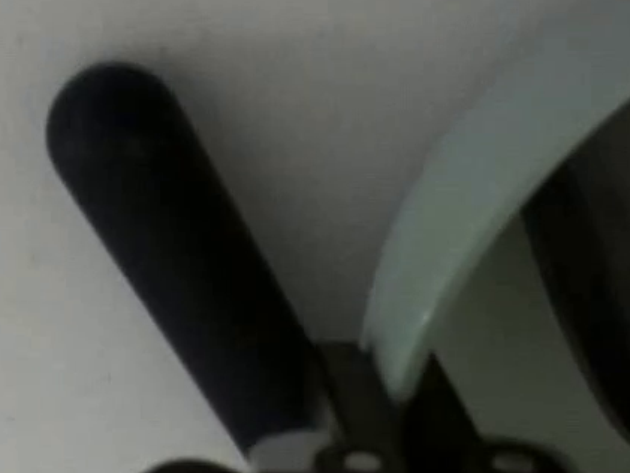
(1) Identify whichever of the point at column 54, row 110 and the bowl located at column 475, row 184 lies farther from the camera.
Options: the bowl located at column 475, row 184 | the point at column 54, row 110
Solution: the point at column 54, row 110
(2) Identify whichever of the point at column 373, row 446 and the point at column 222, row 449 lies farther from the camera.
Options: the point at column 222, row 449 | the point at column 373, row 446
Solution: the point at column 222, row 449
(3) i need the depth for the point at column 309, row 92
Options: 95 mm | 206 mm
Solution: 206 mm
